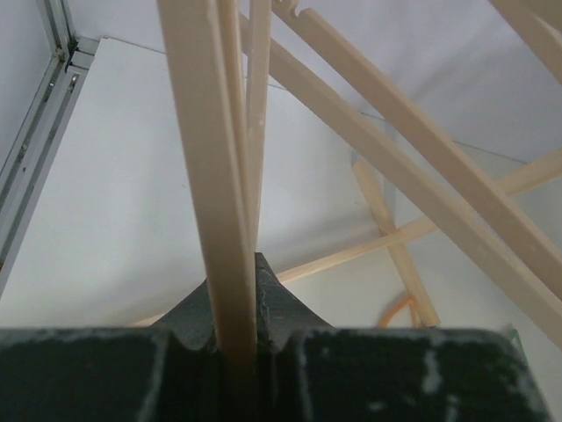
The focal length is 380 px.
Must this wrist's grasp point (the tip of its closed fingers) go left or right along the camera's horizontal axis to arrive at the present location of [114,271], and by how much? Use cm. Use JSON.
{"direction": "left", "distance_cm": 19.8}

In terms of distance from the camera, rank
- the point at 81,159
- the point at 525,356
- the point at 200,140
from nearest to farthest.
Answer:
the point at 200,140 → the point at 81,159 → the point at 525,356

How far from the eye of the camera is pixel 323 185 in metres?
0.610

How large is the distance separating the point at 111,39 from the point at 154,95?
11.8 cm

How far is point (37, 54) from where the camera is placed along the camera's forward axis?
0.508m

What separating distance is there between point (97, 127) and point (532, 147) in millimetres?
763

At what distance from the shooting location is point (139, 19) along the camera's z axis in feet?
1.757

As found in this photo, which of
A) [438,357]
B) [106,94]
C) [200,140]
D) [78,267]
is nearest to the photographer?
[438,357]

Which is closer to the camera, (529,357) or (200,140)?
(200,140)

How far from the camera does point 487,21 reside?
507mm

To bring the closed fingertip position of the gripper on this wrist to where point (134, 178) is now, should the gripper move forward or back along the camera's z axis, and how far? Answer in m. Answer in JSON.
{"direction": "forward", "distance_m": 0.365}

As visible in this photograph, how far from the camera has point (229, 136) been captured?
6.1cm

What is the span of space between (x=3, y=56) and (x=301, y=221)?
0.446 meters

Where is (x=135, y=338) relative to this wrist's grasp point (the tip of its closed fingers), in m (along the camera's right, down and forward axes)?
(0.002, -0.007, -0.115)

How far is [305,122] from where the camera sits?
25.19 inches

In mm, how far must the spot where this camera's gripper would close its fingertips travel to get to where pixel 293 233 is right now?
418

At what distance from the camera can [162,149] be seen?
54.1cm

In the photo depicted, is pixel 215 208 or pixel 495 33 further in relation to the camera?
pixel 495 33

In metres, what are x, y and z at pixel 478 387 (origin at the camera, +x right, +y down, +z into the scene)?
(0.017, 0.015, 0.033)

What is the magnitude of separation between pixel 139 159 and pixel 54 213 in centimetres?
13.4

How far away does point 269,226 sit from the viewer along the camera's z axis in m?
0.556

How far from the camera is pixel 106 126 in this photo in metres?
0.526

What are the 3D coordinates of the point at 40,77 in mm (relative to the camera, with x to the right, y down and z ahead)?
(-362, -201, 535)

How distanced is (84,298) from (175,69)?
468 mm

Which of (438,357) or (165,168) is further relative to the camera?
(165,168)

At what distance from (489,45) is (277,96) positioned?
0.308 metres

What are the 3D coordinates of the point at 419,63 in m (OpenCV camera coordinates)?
(0.203, -0.219, 0.579)
